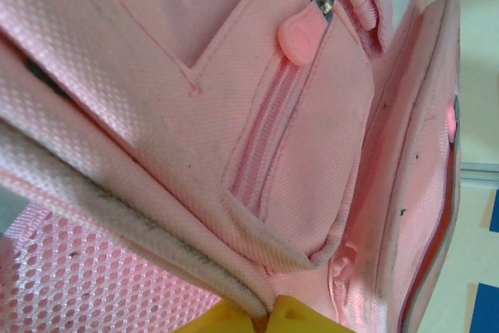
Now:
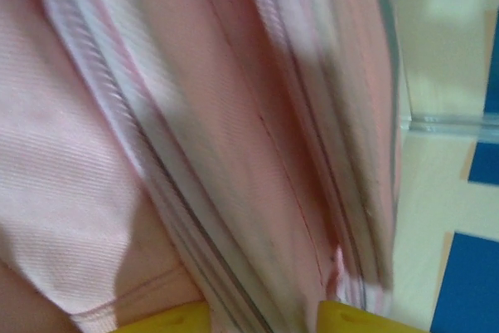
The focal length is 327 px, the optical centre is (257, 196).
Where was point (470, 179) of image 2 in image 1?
[491, 228]
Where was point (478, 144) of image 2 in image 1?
[498, 191]
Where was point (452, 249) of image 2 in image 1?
[477, 302]
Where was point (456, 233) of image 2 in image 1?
[480, 285]
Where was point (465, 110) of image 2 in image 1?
[482, 158]
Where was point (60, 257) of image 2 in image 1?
out of view
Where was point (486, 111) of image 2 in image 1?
out of view
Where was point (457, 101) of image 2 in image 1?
[474, 151]
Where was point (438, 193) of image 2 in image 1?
[459, 243]
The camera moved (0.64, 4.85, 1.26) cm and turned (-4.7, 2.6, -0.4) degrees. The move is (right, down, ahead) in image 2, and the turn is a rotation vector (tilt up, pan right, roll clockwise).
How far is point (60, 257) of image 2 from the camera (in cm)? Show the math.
Match in image 1: out of view, so can't triangulate
Depth by eye ≈ 6.6 cm
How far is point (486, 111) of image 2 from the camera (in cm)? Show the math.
Match in image 1: out of view, so can't triangulate
Depth by eye ≈ 64.2 cm
